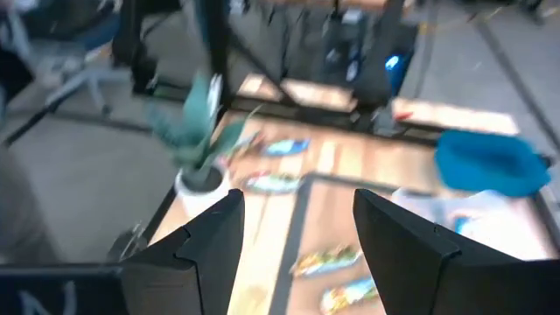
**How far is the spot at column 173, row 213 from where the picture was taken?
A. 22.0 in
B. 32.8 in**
A

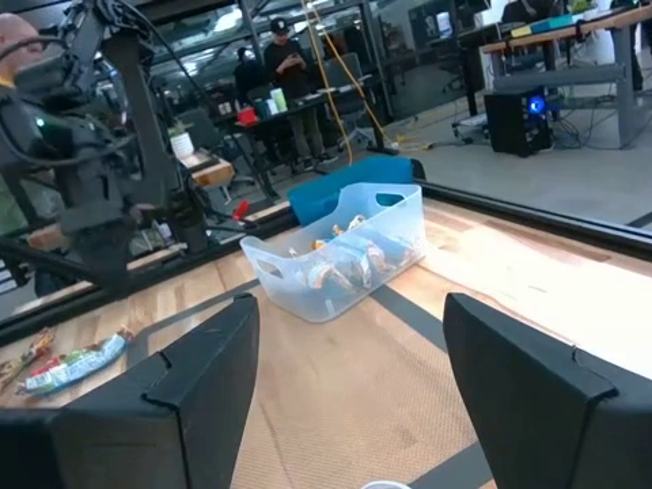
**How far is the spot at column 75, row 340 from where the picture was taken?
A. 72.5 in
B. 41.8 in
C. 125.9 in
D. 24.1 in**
D

